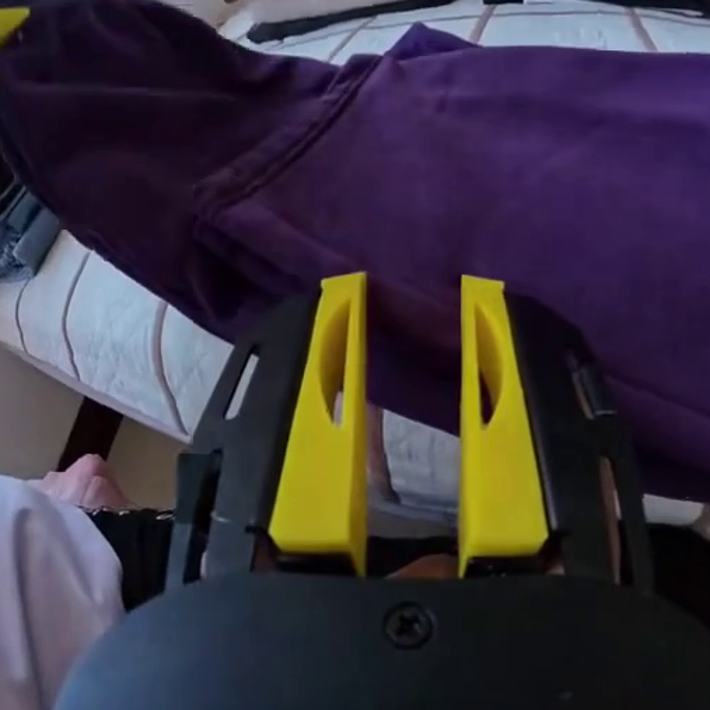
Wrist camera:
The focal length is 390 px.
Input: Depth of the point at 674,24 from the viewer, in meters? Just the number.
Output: 0.243
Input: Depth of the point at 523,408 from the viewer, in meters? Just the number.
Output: 0.077
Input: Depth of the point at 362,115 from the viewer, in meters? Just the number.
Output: 0.233
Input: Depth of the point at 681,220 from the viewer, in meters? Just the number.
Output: 0.133
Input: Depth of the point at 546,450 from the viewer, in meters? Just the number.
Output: 0.069
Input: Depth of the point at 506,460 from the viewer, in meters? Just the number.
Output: 0.070
